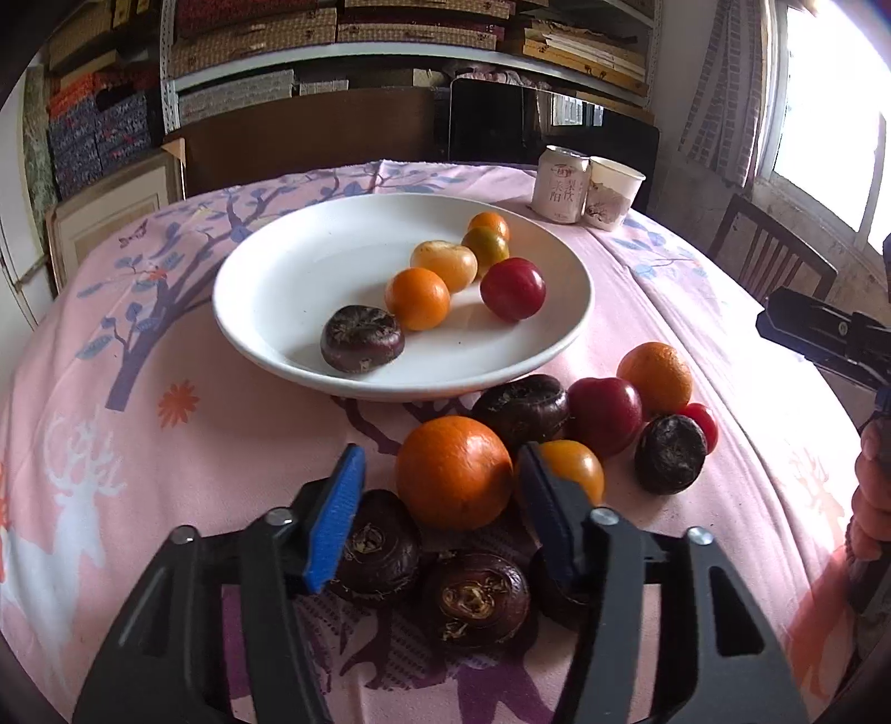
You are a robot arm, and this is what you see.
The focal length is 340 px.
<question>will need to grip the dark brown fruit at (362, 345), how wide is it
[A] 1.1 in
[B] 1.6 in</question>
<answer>B</answer>
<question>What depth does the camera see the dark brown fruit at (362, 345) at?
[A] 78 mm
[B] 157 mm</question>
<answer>B</answer>
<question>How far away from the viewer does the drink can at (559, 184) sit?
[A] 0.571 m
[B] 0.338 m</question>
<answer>B</answer>
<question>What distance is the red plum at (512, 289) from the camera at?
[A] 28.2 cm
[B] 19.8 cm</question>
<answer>B</answer>
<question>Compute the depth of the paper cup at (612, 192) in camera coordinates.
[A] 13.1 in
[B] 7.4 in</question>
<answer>A</answer>
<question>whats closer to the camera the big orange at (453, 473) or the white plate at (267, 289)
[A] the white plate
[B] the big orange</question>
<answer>B</answer>
